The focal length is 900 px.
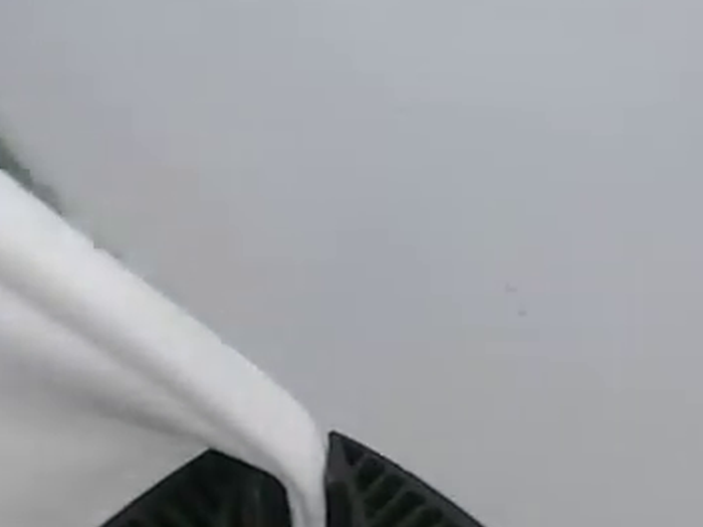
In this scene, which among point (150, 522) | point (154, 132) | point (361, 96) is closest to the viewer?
point (150, 522)

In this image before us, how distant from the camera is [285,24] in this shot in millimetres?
285

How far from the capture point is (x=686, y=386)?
28.6 centimetres

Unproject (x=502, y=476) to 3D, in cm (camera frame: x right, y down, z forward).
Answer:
(5.6, 7.9, 33.1)

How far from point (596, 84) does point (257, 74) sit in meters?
0.109

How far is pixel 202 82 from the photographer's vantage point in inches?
12.03

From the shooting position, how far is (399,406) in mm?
337

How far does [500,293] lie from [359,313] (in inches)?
2.19

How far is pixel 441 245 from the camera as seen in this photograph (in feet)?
0.978

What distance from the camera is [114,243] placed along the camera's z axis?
1.141 ft

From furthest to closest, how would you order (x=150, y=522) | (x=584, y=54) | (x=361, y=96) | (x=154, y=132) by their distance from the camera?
(x=154, y=132) > (x=361, y=96) > (x=584, y=54) > (x=150, y=522)

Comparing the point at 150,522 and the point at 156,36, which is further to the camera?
the point at 156,36

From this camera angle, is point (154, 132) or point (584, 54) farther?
point (154, 132)

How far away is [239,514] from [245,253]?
0.227 metres

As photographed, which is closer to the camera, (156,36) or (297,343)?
(156,36)

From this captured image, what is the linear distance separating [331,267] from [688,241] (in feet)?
0.399

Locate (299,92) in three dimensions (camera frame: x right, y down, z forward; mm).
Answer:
(-17, -56, 294)

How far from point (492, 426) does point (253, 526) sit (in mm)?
219

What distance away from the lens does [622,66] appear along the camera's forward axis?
25.2cm

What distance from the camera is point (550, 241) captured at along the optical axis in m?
0.282

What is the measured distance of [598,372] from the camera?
0.972 feet

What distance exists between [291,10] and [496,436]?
0.164 m

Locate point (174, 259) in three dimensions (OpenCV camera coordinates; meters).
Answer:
(-0.068, -0.001, 0.346)
